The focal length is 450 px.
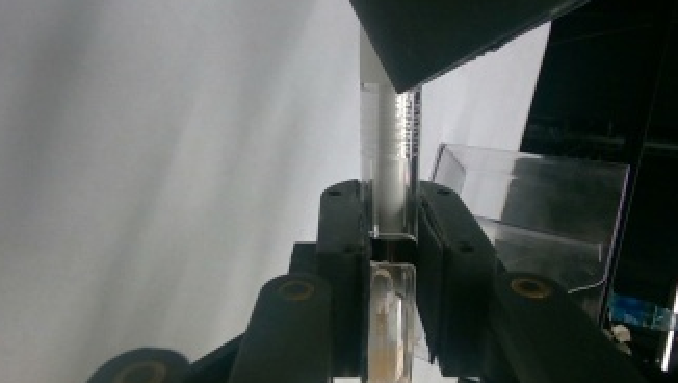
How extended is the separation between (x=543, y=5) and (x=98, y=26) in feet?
0.301

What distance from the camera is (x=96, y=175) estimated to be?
0.105 metres

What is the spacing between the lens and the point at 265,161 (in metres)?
0.151

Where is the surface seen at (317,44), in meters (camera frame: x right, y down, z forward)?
(-0.008, -0.052, 0.161)

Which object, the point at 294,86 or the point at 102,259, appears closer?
the point at 102,259

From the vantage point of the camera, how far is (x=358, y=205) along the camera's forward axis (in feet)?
0.304

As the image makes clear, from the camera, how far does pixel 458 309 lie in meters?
0.075

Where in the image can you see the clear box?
(529,211)

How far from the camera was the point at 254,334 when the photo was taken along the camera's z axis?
2.37 inches

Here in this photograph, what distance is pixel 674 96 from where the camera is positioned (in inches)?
65.85

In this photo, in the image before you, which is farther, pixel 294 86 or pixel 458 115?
pixel 458 115

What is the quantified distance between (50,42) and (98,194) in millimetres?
34

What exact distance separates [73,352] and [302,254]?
6.7 cm

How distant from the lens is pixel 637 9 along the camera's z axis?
1.492 m

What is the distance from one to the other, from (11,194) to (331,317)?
0.073m

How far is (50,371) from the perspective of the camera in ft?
0.345

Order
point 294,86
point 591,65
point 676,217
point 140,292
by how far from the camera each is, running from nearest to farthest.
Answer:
1. point 140,292
2. point 294,86
3. point 591,65
4. point 676,217

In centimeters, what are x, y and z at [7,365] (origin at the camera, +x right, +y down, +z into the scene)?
(-7.1, 3.7, 9.7)
